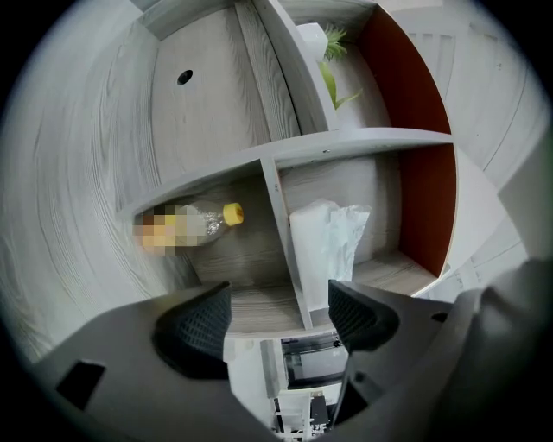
Question: closer one? the spot at <356, 270> / the spot at <251, 339>
Answer: The spot at <251, 339> is the nearer one.

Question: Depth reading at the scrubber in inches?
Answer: I can't find the scrubber in this picture.

Question: Do you see a yellow cap anywhere? Yes or no?
Answer: Yes.

